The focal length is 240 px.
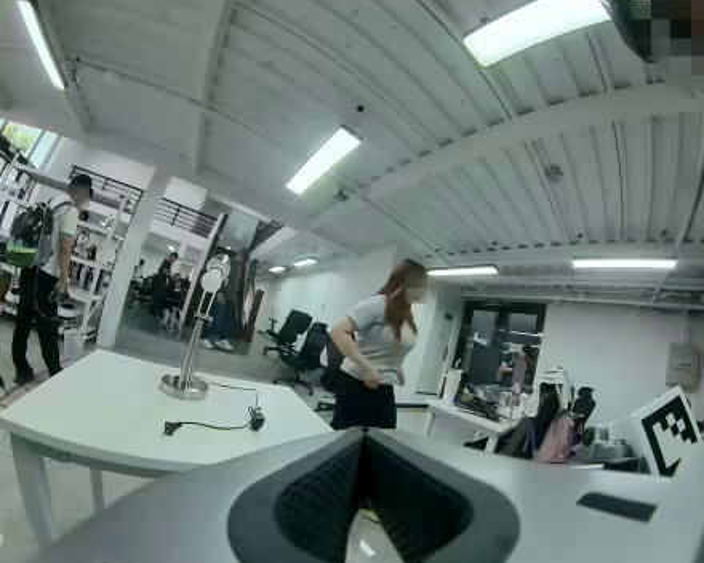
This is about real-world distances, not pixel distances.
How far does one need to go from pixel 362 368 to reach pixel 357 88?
2021mm

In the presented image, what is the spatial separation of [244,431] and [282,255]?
512.1 centimetres

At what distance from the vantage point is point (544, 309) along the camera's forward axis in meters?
3.807

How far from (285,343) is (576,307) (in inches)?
215.44

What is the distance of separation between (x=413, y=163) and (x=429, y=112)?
22.50 inches

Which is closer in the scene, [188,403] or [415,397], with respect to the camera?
[188,403]

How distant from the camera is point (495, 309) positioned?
4540 mm

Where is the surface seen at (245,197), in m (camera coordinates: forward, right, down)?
(3.524, -1.626, -1.318)

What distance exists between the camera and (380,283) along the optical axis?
4.039 metres

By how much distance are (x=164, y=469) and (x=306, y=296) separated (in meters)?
5.257

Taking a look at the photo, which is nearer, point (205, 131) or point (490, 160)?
point (490, 160)

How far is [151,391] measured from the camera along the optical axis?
20.62 inches

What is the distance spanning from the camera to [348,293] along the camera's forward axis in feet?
14.923

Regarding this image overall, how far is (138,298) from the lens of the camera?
483.3cm

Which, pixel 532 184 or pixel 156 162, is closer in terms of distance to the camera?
pixel 532 184

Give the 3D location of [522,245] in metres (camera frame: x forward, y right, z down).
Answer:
(2.977, 2.375, -0.562)

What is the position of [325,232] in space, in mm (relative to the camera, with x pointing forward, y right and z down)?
(4261, -465, -868)

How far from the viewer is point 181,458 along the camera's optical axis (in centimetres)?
32.2

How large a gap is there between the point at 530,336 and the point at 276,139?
5.103 m

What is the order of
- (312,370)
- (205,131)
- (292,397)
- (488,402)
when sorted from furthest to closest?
1. (312,370)
2. (205,131)
3. (488,402)
4. (292,397)

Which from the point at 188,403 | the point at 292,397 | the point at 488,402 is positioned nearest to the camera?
the point at 188,403

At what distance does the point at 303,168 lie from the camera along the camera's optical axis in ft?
7.302

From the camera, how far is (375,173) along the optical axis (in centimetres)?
262.9
